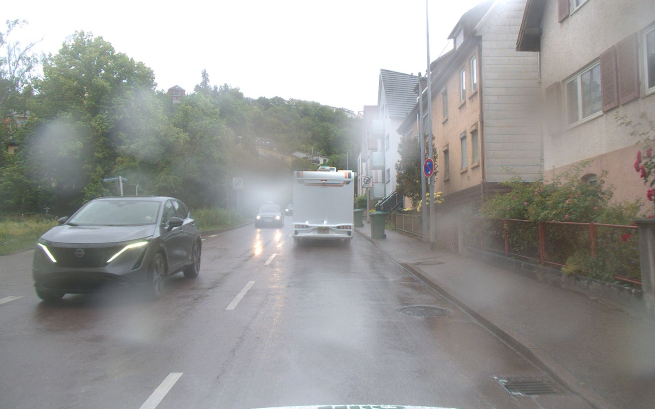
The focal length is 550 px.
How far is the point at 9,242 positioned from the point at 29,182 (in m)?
11.1

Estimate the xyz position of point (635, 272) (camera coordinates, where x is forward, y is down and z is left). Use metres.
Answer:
(7.32, 0.91, -4.03)

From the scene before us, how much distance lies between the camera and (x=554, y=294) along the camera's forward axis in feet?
27.1

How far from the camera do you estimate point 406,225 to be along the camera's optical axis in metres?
25.6

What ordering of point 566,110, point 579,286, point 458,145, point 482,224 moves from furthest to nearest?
1. point 458,145
2. point 566,110
3. point 482,224
4. point 579,286

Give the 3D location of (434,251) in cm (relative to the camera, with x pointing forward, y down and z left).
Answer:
(1716, 148, -317)

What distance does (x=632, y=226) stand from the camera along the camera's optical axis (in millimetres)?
7190

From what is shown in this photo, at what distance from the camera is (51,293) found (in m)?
8.24

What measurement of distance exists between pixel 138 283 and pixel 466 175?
17395 millimetres

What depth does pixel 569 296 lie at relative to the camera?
802 centimetres

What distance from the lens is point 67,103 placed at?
124 feet

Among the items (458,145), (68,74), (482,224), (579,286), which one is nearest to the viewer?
(579,286)

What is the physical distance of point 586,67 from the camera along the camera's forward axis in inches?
519

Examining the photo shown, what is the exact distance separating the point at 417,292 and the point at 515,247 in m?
2.79

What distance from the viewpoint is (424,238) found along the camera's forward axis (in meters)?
20.7

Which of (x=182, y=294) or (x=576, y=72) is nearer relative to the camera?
(x=182, y=294)

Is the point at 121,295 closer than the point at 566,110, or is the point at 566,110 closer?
the point at 121,295

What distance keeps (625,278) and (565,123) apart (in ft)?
25.5

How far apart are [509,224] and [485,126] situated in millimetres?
9905

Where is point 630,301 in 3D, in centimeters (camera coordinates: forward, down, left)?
(699, 122, -378)

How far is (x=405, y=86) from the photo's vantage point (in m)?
49.2

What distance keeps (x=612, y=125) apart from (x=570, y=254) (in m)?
4.38

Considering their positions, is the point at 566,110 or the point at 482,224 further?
the point at 566,110
